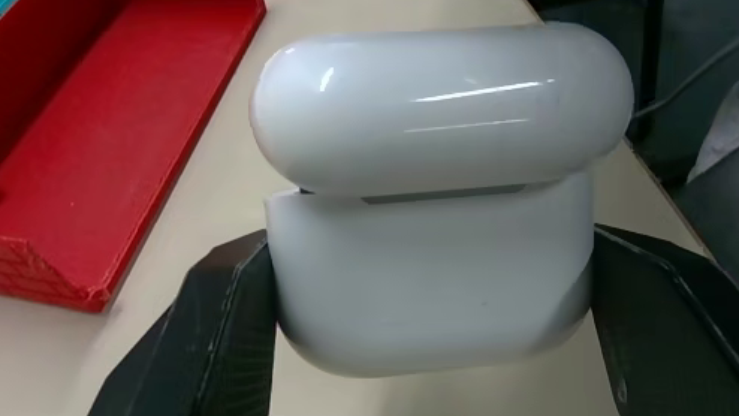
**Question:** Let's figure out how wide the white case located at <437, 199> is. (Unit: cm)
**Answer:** About 4.8 cm across.

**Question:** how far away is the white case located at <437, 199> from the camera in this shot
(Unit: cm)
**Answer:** Around 8.5 cm.

